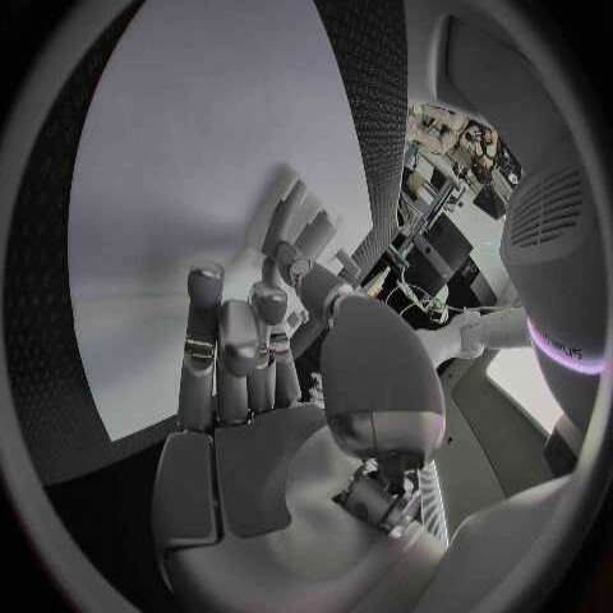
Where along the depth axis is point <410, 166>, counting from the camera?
94.3cm

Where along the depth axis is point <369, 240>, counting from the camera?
39.3cm

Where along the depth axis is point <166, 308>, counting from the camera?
10.0cm

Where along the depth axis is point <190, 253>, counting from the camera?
9.3cm

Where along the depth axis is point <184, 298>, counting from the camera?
10.9cm

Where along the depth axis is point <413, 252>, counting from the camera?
113.3cm

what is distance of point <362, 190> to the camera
19.9cm

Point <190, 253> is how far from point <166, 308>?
3.9cm

